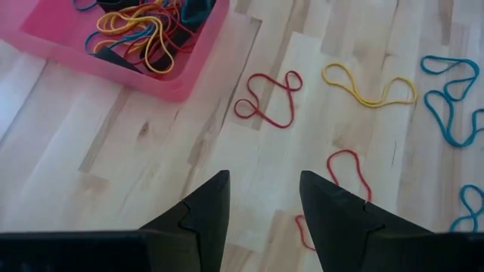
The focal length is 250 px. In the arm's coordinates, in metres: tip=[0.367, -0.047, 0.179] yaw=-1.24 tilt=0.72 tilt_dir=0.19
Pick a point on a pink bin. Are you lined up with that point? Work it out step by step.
Pink bin: at (46, 29)
Going straight down, the gripper lands at: (234, 210)
Error right in the picture ≈ -0.248 m
Error up in the picture ≈ 0.223 m
Picture right, in the arm's axes = (cos(yaw), sin(yaw)) = (cos(-1.24), sin(-1.24)) = (0.325, -0.946)
Picture up, in the arm's axes = (-sin(yaw), cos(yaw)) = (0.946, 0.325)
Move = error right * picture right + error up * picture up = -0.248 * (0.325, -0.946) + 0.223 * (0.946, 0.325) = (0.130, 0.307) m
New position = tip + move = (0.367, -0.047) + (0.130, 0.307) = (0.497, 0.260) m
Length of the move = sqrt(0.130^2 + 0.307^2) = 0.333 m
Lined up (within 0.02 m)? 0.333 >= 0.02, so no
